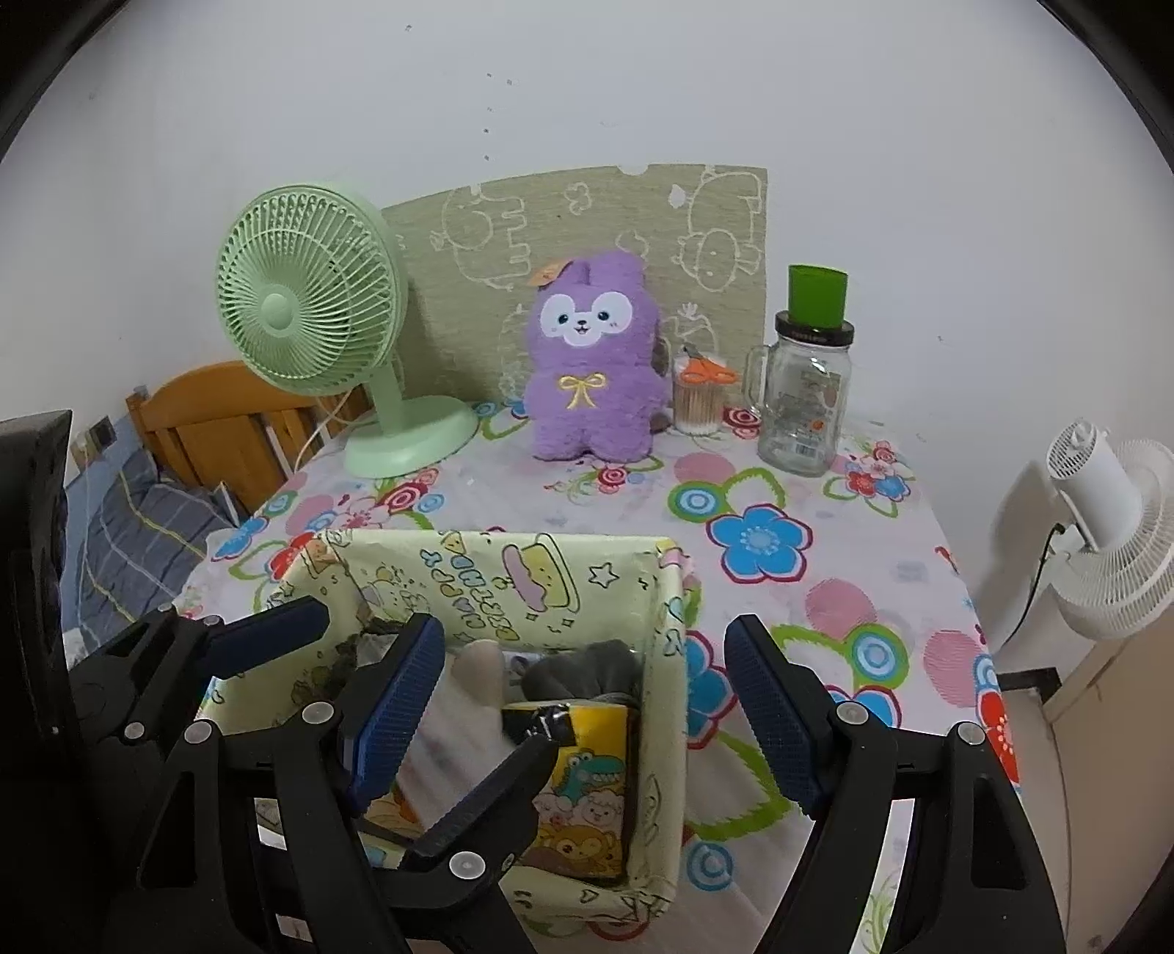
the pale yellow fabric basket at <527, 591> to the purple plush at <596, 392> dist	239 mm
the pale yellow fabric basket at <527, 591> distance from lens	218 mm
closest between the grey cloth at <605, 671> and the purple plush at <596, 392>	the grey cloth
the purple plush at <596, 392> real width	119 mm
